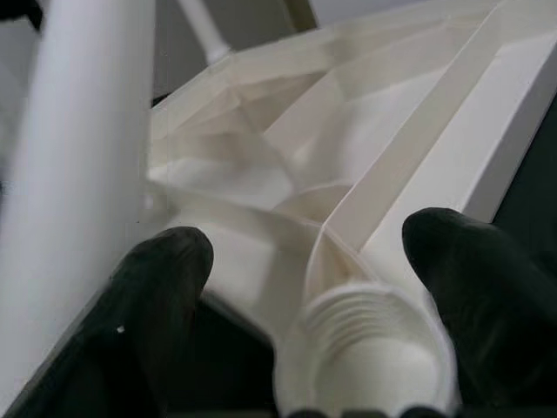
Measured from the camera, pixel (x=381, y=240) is 15.5 cm away.
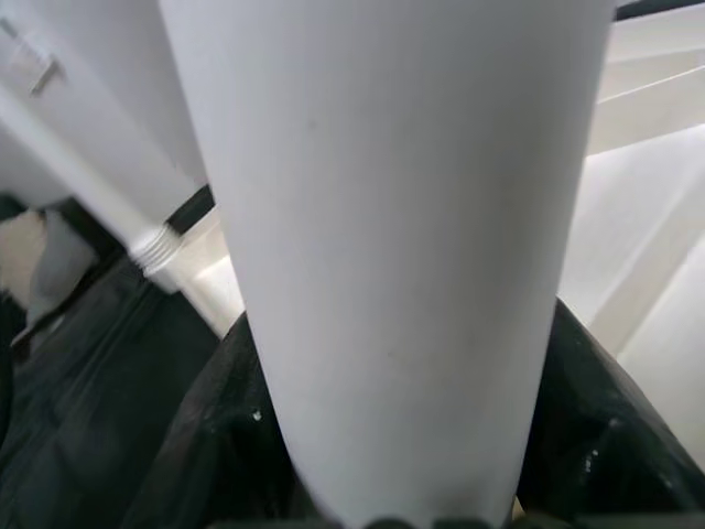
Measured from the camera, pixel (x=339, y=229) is 5.5 cm away.
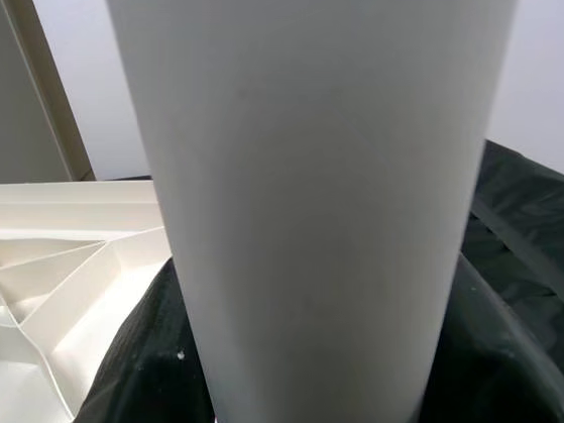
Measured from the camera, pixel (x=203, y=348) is 6.1 cm away.
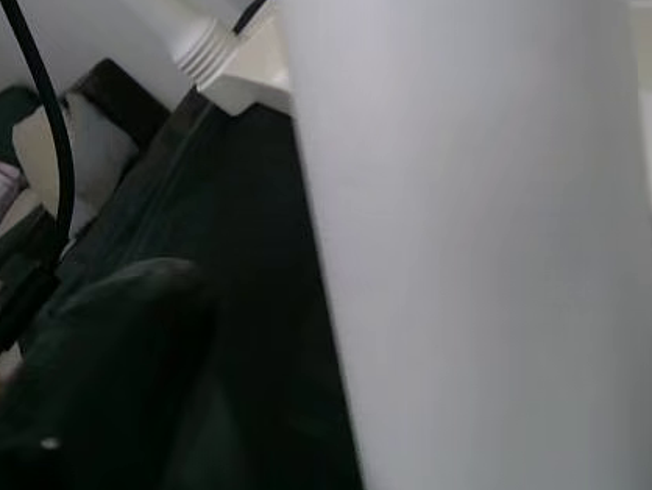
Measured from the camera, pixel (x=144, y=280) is 8.5 cm away.
